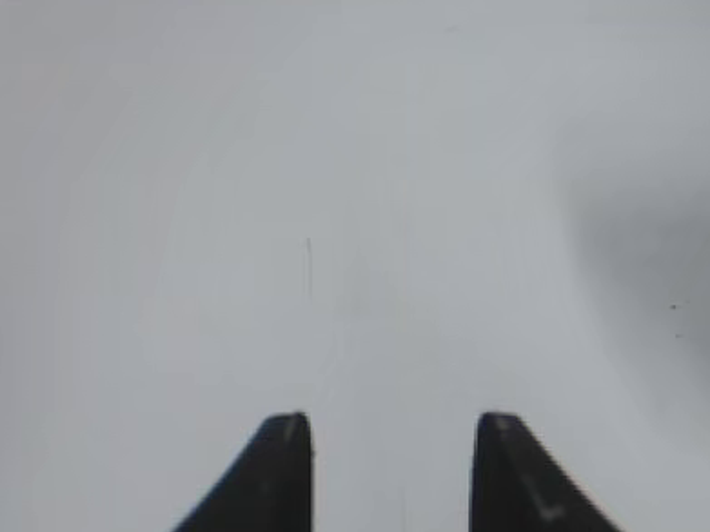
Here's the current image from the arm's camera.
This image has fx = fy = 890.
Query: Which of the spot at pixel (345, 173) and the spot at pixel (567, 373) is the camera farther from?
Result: the spot at pixel (345, 173)
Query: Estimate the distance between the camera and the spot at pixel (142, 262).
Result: ~0.472 metres
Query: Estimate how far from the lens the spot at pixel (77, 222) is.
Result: ~0.492 metres
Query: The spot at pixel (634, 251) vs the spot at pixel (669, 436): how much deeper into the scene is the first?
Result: ~0.077 metres
